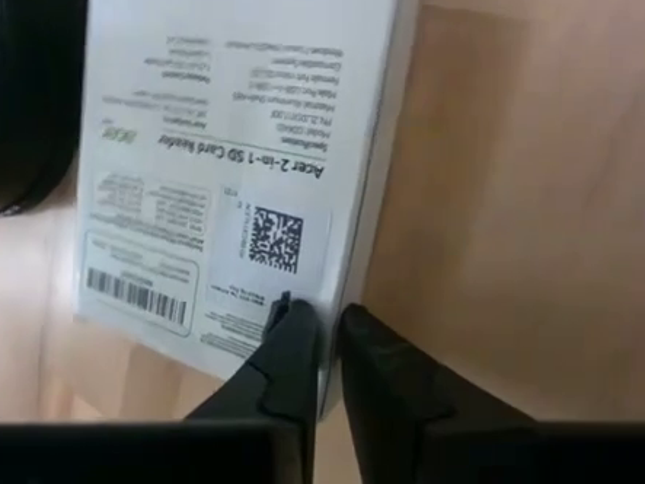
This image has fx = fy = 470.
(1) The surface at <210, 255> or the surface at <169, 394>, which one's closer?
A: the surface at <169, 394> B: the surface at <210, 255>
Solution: B
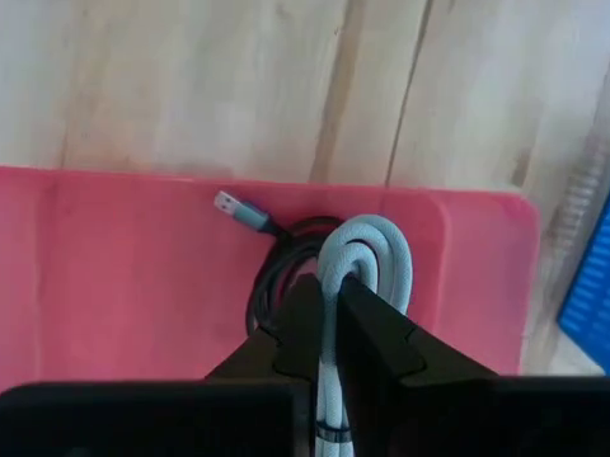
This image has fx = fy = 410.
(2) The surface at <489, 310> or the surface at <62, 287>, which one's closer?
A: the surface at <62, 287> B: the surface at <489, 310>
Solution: A
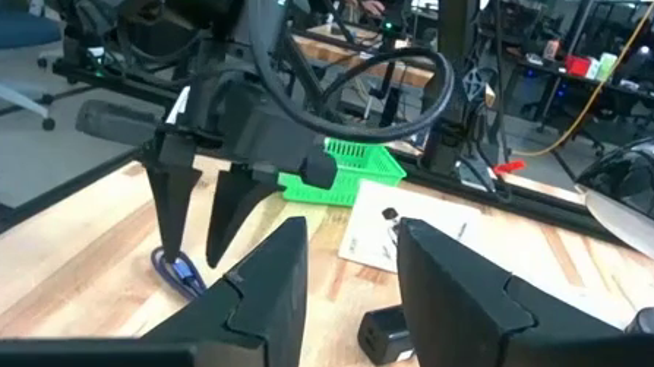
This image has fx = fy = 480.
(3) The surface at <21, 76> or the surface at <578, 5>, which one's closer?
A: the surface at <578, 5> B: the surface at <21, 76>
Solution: B
